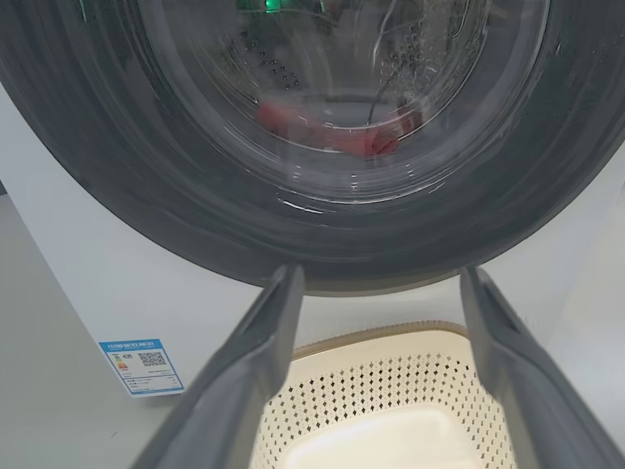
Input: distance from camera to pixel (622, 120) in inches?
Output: 10.4 in
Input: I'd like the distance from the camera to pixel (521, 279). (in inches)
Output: 16.7 in
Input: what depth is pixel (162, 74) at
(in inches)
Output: 12.3 in
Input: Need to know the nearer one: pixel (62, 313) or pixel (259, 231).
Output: pixel (259, 231)
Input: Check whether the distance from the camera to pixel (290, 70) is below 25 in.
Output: yes
